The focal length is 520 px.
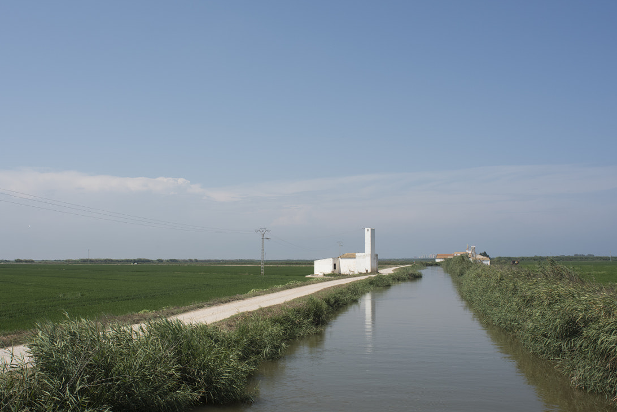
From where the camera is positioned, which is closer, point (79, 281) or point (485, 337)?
point (485, 337)

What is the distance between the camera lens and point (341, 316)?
2433 centimetres

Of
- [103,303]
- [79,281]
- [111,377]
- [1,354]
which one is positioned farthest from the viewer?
[79,281]

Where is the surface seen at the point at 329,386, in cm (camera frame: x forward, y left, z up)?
(1107, -45, -393)

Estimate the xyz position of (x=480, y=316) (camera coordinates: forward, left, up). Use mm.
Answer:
(24336, -7906, -5167)

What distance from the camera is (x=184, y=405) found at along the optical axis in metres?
8.57

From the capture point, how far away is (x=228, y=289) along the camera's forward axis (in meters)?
37.4

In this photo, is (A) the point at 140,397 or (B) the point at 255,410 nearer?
(A) the point at 140,397

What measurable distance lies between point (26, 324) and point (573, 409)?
16107 mm

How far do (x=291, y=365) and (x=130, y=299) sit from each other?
1855 cm

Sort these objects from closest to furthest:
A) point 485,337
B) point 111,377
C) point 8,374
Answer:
1. point 8,374
2. point 111,377
3. point 485,337

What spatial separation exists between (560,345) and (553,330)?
14.9 inches

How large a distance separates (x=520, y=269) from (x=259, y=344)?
15.5m

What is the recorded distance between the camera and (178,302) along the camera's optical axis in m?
26.1

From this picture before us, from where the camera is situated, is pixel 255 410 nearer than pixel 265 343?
Yes

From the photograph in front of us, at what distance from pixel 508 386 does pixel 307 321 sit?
9.04m

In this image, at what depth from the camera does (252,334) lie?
13.5m

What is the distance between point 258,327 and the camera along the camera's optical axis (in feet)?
46.8

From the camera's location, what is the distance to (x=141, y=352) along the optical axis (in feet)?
27.1

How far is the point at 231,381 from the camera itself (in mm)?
9760

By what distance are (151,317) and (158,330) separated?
5.66 m

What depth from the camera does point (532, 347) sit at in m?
14.4

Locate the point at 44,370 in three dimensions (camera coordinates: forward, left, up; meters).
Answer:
(6.71, 3.62, -2.26)
